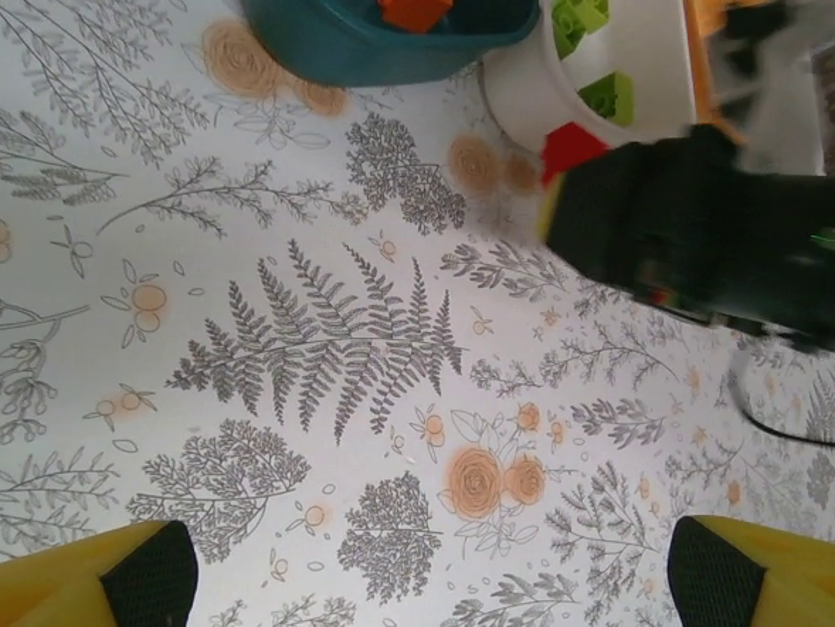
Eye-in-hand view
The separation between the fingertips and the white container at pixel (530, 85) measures 0.302m.
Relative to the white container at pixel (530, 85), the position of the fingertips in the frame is lower.
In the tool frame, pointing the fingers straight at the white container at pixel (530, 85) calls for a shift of 0.062m to the right and 0.066m up.
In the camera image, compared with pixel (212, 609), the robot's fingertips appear higher.
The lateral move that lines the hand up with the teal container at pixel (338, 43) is 0.039m to the left.
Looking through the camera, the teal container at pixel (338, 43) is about 0.246m away.
